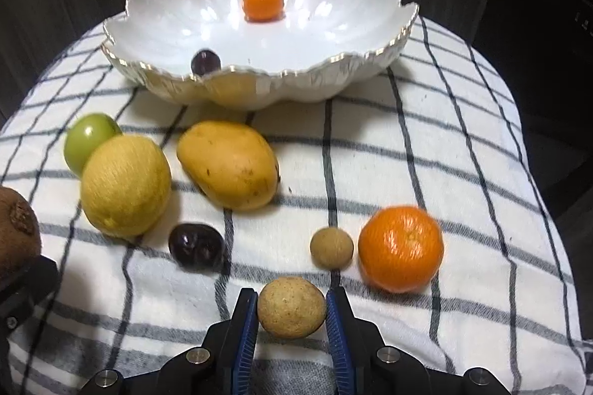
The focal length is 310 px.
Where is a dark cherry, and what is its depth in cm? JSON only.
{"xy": [195, 244], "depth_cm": 15.1}
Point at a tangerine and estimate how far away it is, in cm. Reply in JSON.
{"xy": [402, 240], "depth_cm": 14.2}
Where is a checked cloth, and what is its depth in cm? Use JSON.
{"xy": [430, 133], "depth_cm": 22.7}
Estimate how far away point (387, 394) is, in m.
0.064
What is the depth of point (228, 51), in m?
0.270
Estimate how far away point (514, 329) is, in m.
0.147
